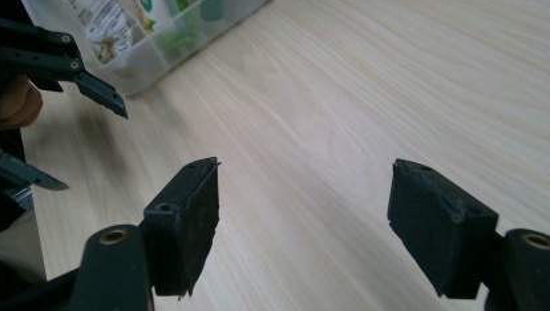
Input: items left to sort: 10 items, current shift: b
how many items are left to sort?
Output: 10 items
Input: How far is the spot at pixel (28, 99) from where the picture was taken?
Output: approx. 241 mm
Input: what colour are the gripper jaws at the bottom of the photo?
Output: black
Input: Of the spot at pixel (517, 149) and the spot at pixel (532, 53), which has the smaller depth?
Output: the spot at pixel (517, 149)
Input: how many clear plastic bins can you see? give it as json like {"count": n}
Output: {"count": 1}
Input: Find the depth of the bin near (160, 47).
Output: approx. 288 mm
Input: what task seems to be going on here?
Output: it's not clear yet, but the open gripper may be about to handle items from the container on the table.
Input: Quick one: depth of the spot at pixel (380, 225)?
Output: approx. 190 mm
